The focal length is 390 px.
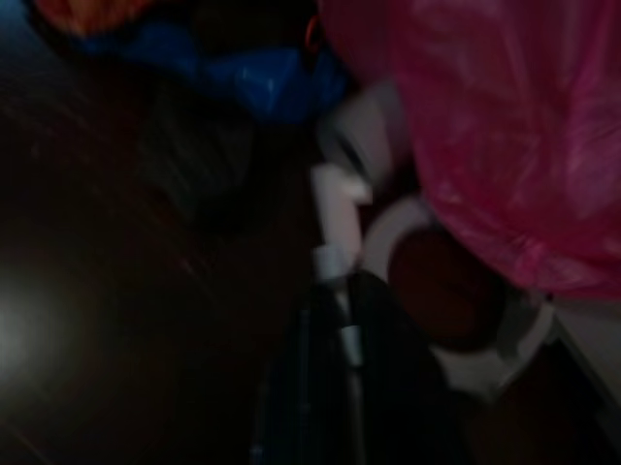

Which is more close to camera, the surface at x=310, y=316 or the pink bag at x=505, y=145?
surface at x=310, y=316
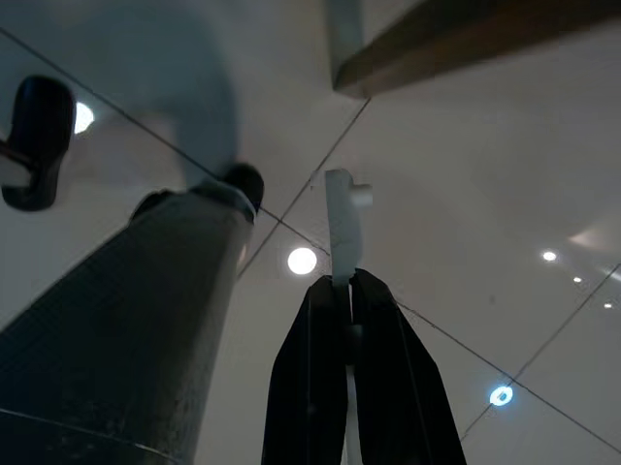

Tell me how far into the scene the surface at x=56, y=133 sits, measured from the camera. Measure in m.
0.541
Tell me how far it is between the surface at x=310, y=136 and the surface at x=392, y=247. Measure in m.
0.237
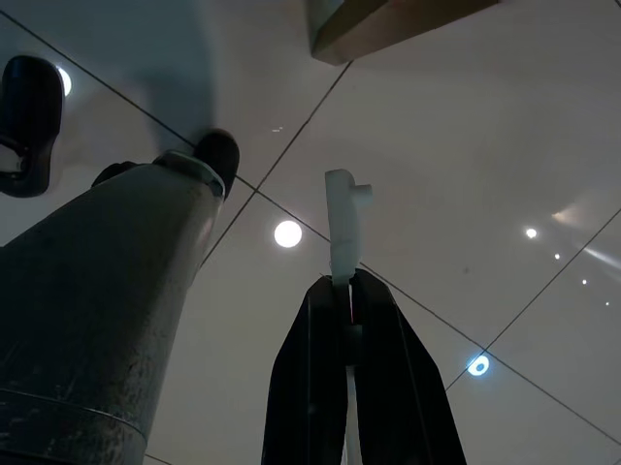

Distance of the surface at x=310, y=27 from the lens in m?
0.574
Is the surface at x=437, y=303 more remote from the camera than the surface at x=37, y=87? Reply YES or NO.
YES
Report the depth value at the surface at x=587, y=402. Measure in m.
0.846
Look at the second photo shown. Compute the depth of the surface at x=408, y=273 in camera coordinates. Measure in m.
0.701
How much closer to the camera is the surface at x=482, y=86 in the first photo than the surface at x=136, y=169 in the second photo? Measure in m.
0.497
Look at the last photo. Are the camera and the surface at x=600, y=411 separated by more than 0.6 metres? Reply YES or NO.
YES
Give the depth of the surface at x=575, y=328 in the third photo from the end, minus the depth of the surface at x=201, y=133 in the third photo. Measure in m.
-0.475
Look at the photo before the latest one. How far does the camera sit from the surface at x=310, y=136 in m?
0.630
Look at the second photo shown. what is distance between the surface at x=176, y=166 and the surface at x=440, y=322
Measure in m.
0.547
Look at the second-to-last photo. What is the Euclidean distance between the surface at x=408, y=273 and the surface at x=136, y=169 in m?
0.485
